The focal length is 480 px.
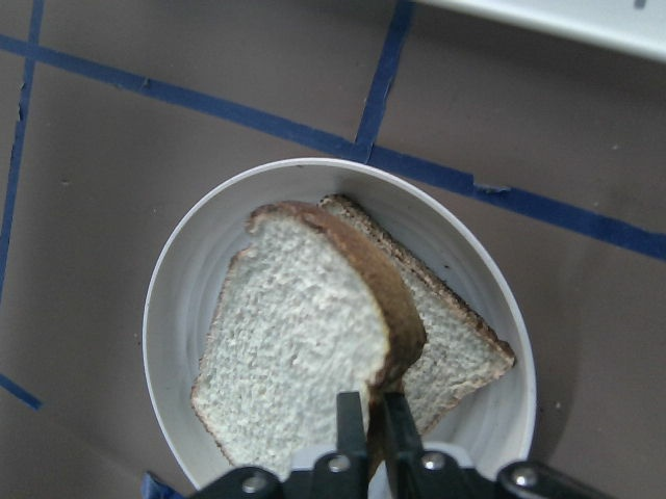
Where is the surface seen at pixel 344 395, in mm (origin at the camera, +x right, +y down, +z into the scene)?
(2, 49, 158)

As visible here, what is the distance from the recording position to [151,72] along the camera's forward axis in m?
0.282

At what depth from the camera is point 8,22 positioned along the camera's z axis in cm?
32.4

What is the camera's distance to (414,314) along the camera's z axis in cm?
17.8

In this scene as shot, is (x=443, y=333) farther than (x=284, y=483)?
Yes

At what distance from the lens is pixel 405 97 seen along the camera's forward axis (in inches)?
8.95

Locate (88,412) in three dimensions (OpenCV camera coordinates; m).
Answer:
(-0.170, 0.113, 0.326)

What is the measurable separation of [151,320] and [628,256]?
0.768ft

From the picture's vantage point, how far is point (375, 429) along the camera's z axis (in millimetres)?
164

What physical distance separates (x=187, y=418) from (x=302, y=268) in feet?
0.459

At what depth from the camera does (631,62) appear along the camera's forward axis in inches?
7.53

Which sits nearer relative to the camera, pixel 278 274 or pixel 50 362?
pixel 278 274

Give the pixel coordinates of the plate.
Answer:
(172, 313)

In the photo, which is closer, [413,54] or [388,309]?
[388,309]

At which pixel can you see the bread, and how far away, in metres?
[303, 364], 0.191 metres

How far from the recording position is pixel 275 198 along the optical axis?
239mm

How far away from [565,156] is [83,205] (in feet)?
0.929

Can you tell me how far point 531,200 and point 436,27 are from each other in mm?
89

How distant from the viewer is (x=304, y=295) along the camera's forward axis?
19.1 centimetres
